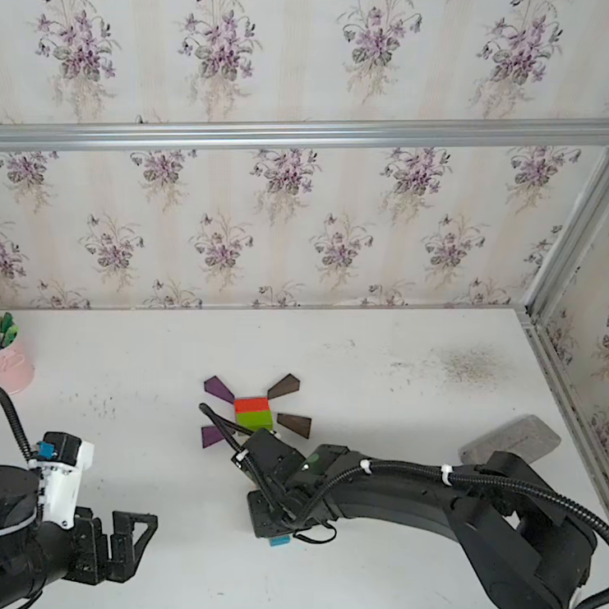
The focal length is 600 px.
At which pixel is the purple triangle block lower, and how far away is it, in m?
(215, 385), 1.077 m
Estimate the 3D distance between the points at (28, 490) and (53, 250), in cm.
76.7
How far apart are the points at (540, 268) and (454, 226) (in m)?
0.22
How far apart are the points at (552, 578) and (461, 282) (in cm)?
83.8
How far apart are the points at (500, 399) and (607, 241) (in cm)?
33.3
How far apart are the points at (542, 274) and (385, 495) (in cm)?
84.5
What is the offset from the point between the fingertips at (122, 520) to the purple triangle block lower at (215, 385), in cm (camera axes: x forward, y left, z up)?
39.2, -9.1, 14.2
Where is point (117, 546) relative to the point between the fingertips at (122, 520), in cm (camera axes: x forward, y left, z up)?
-9.8, -1.3, -0.1
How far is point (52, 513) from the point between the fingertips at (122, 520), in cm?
11.2
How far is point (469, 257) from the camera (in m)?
1.19
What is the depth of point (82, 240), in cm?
114.2
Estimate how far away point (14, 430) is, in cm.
57.5
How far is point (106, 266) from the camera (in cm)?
118.6
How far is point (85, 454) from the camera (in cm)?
61.6
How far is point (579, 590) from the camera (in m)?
0.54
